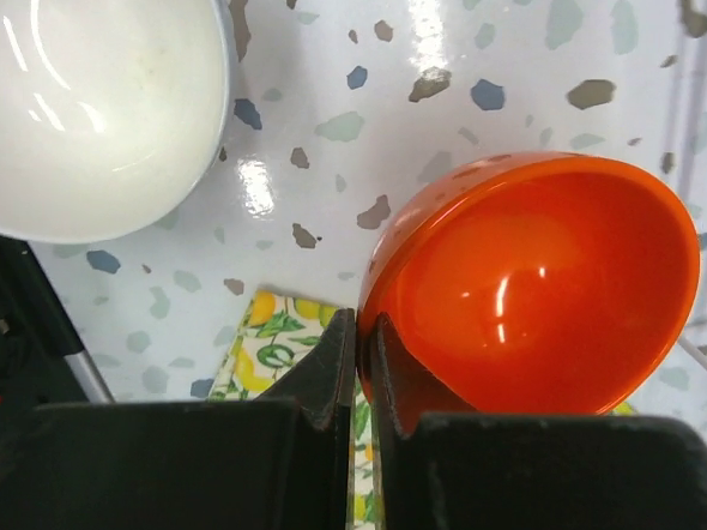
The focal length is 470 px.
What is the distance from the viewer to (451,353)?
0.181 meters

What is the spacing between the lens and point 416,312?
0.573 feet

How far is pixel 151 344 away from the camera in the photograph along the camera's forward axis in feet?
0.841

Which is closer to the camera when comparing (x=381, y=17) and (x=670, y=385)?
(x=381, y=17)

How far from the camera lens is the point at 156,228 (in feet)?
0.742

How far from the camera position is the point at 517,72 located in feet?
0.647

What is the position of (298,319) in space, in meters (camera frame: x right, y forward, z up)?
(-0.027, 0.239, -0.028)

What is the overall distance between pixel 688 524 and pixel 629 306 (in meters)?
0.151

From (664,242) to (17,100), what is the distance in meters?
0.247

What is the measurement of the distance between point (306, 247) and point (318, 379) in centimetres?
14.5

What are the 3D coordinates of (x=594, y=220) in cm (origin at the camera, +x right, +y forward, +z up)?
(7.9, 15.2, 1.5)

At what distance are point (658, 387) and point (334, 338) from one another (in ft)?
0.843

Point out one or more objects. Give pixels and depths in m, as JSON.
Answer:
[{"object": "red-orange bowl", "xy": [538, 283], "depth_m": 0.174}]

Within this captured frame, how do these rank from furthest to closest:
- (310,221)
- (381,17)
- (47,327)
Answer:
1. (47,327)
2. (310,221)
3. (381,17)

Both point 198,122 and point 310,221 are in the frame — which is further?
point 310,221

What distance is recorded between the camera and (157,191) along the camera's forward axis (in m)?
0.168

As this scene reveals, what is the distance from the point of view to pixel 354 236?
23.0 centimetres

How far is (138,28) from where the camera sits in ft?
0.608
